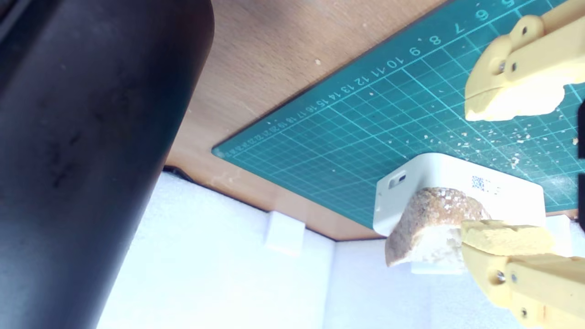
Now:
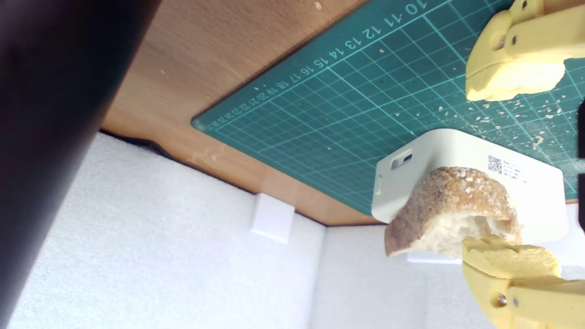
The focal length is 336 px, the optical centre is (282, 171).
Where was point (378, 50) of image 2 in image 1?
[368, 93]
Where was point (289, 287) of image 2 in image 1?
[302, 299]
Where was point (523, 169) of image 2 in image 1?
[504, 186]
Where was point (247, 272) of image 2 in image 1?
[262, 285]
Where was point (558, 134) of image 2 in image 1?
[531, 155]
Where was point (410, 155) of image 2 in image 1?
[404, 176]
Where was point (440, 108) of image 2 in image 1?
[426, 136]
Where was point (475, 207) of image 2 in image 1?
[453, 221]
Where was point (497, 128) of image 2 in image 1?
[477, 151]
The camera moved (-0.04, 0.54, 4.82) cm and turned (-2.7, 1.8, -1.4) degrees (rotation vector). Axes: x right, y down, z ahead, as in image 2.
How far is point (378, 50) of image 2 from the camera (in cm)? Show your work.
Match in image 1: (368, 93)
Lens distortion: small
With the camera's turn undone = (368, 93) rotated by (2.7, -1.8, 1.4) degrees = (360, 79)
Shift in y = 79 - 50 = 29 px
Pixels from centre = 79 - 171 = -92 px
Depth = (focal length * move down - pixels from centre * move ahead) / shift = (336 * 0.54 - (-92) * 4.82) / 29 = (181.44 - (-443.44)) / 29 = 624.88 / 29 = 21.5 cm
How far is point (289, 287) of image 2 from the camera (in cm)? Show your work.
Match in image 1: (302, 299)
Lens distortion: small
With the camera's turn undone = (302, 299) rotated by (2.7, -1.8, 1.4) degrees = (288, 281)
Shift in y = 281 - 287 = -6 px, too small to triangulate
Depth by eye: about 58.7 cm
